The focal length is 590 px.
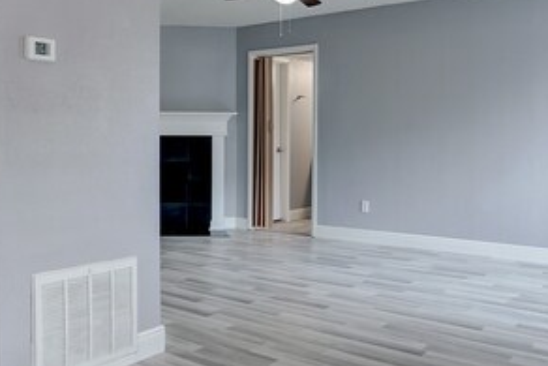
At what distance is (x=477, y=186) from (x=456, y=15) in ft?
5.47

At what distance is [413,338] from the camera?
11.3ft

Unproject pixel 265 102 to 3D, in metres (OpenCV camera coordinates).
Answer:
(-0.12, -1.03, 7.35)

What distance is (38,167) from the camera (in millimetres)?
2438

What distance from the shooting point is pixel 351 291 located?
444cm

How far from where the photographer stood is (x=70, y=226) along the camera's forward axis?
259cm

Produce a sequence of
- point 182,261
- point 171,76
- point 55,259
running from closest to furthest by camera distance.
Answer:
point 55,259
point 182,261
point 171,76

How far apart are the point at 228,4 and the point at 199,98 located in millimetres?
1548

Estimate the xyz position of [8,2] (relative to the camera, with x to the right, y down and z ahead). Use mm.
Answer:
(-1089, -738, 2264)

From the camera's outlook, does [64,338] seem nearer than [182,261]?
Yes

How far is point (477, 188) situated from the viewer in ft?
19.0

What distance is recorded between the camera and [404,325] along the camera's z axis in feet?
12.1

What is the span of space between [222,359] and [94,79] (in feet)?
5.05

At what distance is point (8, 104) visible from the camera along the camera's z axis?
2307 mm

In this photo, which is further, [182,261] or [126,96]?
[182,261]

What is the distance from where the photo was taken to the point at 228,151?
23.8 ft

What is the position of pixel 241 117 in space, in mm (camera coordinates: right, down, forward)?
(-424, -836, 7265)

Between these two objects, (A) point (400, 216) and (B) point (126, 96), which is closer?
(B) point (126, 96)

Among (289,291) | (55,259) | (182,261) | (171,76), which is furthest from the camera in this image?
(171,76)

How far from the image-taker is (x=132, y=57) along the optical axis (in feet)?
9.20

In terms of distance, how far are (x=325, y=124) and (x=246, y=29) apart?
162cm

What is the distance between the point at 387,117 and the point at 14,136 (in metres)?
4.56

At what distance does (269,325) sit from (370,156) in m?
3.17
